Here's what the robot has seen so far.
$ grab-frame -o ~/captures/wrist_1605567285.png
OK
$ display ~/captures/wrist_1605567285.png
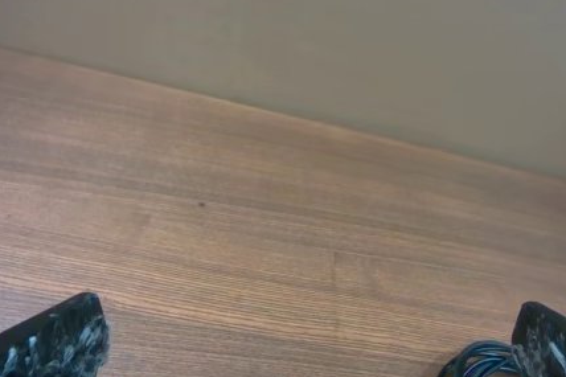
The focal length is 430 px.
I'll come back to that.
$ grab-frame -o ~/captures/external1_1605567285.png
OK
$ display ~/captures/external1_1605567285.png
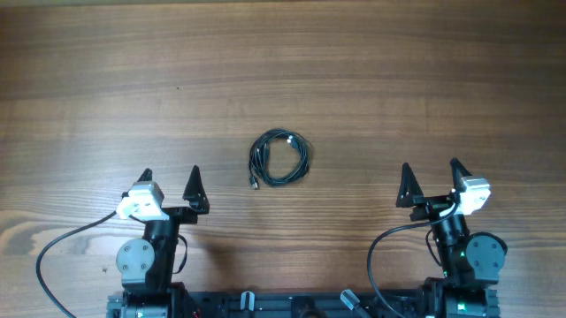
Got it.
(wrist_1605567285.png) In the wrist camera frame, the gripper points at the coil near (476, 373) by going down.
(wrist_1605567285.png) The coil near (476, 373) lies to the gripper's right.
